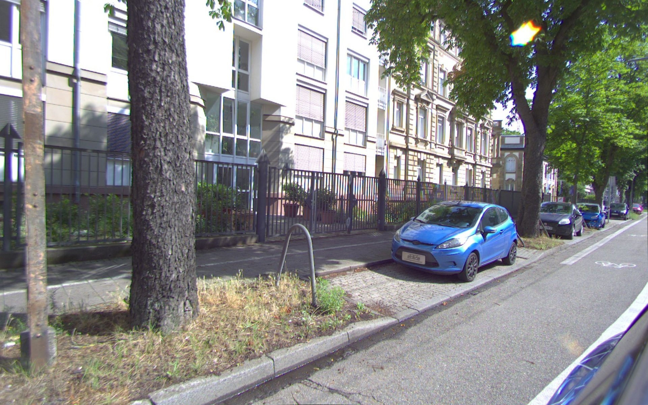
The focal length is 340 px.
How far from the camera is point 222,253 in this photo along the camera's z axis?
7202 millimetres

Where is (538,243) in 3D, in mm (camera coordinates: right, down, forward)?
(6617, 1321, 10153)

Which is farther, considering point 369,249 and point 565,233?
point 565,233

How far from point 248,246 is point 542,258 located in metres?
7.86

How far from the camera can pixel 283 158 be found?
16.6m

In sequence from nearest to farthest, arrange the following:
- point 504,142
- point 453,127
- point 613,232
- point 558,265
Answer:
point 558,265 < point 613,232 < point 453,127 < point 504,142

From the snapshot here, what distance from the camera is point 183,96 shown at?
3233 millimetres

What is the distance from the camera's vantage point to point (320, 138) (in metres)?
18.3

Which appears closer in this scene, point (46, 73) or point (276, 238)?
point (46, 73)

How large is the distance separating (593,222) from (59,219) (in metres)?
24.1

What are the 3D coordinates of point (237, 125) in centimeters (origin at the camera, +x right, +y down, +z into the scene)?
(-453, -390, 1854)

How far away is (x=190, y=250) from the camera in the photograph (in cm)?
740

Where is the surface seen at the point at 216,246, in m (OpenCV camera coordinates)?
(-2.42, 1.08, 7.86)

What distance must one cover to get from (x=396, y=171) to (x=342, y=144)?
250 inches

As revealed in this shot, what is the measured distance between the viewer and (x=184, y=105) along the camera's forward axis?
3.21 m

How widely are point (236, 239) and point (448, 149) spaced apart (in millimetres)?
24941

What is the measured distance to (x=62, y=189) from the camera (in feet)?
19.8

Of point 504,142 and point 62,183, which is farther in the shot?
point 504,142

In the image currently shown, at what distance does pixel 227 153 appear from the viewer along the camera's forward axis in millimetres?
17450

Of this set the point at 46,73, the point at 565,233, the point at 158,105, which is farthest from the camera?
the point at 565,233

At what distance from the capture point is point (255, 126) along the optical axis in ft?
59.1

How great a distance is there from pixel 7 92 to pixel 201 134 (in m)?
6.00

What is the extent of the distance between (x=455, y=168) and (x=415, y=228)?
2617 centimetres
